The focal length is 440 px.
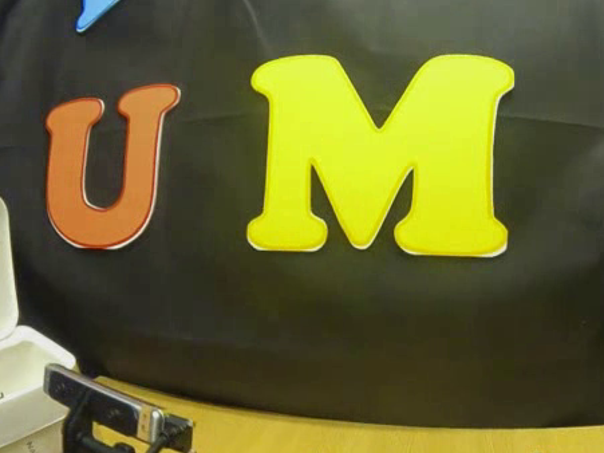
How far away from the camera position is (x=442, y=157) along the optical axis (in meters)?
0.535

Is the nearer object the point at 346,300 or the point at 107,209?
the point at 346,300

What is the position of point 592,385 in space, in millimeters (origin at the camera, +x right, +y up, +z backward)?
(440, -281, -504)

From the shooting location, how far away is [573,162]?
0.478 metres

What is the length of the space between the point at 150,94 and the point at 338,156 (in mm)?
365

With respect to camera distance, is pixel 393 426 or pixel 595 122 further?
pixel 393 426

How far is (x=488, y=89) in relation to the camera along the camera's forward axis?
507 millimetres

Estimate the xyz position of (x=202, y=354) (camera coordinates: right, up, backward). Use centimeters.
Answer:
(-18.2, -23.8, -69.4)

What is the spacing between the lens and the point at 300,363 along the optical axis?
0.640 m

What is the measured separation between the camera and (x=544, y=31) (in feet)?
1.552

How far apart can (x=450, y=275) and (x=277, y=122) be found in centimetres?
34.6

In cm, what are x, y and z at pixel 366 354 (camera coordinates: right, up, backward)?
(9.0, -21.6, -60.5)

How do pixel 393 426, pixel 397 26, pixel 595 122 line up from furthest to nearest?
pixel 393 426
pixel 397 26
pixel 595 122

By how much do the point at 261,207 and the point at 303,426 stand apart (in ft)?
1.366

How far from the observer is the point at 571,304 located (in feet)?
1.641

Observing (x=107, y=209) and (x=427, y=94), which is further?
(x=107, y=209)

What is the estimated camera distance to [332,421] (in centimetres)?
66.3

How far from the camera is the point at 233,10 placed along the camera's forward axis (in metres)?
0.613

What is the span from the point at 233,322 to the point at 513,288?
1.415 feet

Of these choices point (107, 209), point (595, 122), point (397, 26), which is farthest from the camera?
point (107, 209)

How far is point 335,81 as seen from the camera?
56.7cm

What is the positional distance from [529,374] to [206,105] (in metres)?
0.687

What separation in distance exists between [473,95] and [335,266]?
0.327 metres
